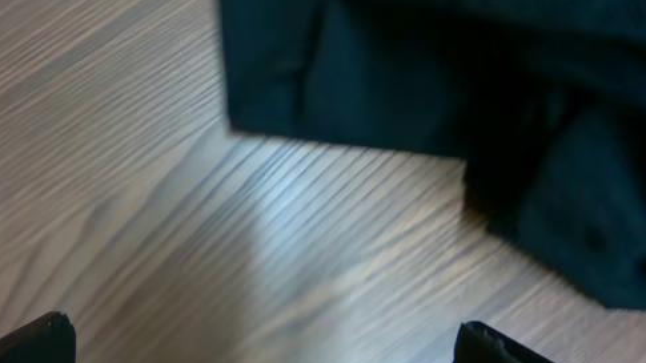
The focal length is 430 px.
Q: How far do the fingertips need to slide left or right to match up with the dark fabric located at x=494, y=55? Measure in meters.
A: 0.149 m to the right.
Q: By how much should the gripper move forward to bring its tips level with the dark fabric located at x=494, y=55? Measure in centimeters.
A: The dark fabric located at x=494, y=55 is 21.8 cm ahead.
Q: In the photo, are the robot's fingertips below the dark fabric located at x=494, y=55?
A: Yes.
